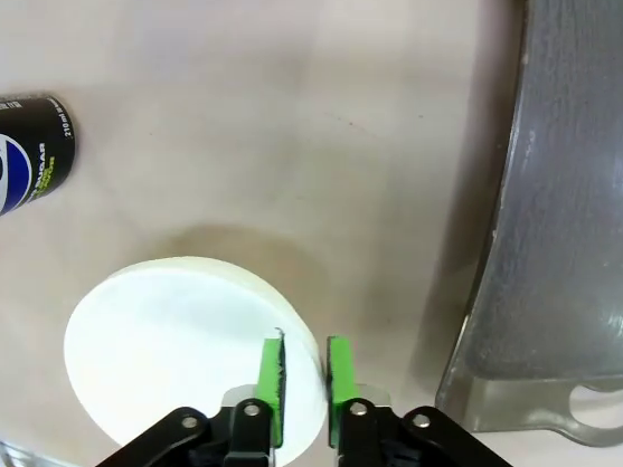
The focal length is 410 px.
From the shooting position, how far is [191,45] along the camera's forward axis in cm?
14.9

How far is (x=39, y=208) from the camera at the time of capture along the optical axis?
17.3cm

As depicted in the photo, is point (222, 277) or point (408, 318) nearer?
point (222, 277)

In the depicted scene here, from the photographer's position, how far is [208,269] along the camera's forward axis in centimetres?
14.4

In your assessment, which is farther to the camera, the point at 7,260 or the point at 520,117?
the point at 7,260

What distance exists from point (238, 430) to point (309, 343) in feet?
0.183

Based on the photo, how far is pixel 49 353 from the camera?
0.204 metres

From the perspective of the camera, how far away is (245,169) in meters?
0.168

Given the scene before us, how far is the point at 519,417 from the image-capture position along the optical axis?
0.629ft

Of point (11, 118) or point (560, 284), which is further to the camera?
point (560, 284)

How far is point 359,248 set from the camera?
179mm

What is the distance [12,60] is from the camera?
147 millimetres

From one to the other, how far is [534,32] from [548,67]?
0.016m

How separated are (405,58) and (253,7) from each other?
0.065 metres

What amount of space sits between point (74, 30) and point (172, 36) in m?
0.050

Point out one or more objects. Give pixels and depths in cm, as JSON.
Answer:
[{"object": "black can", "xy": [0, 164], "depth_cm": 10.7}, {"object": "white bowl", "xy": [172, 350], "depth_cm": 15.7}]

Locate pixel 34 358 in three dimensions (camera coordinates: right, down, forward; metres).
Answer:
(-0.177, 0.078, 0.206)

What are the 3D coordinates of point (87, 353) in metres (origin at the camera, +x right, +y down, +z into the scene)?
(-0.099, 0.053, 0.155)
